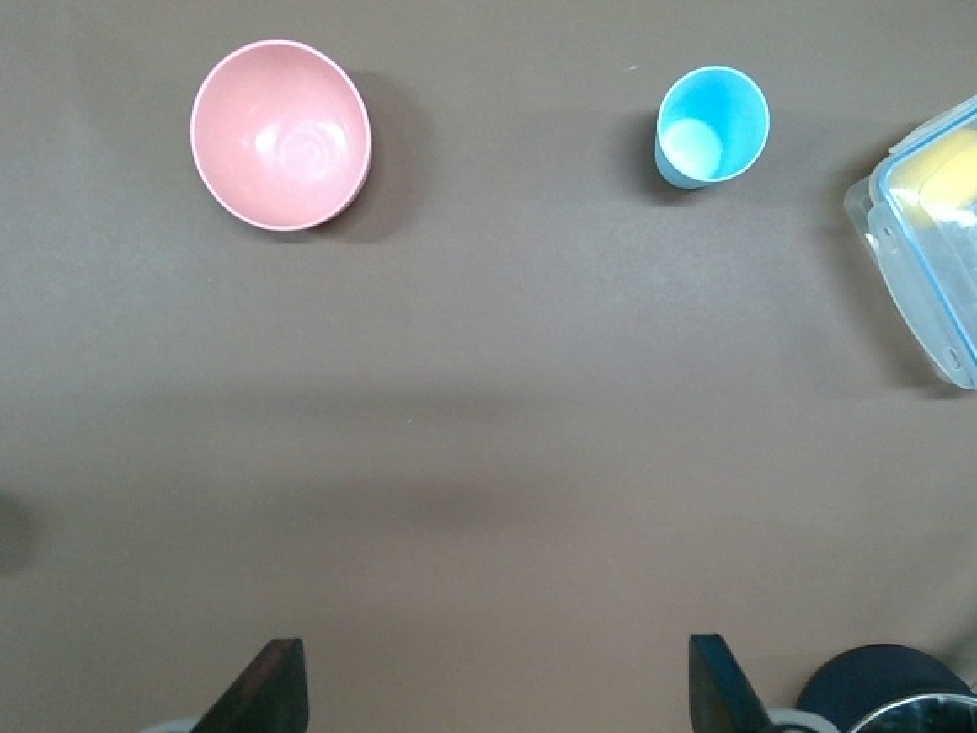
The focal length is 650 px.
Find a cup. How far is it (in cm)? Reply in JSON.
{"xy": [713, 127], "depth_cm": 50.8}
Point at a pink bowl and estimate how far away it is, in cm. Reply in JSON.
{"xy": [278, 117], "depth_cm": 50.9}
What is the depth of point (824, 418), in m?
0.546
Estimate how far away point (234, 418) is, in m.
0.558
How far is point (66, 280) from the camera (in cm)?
54.4
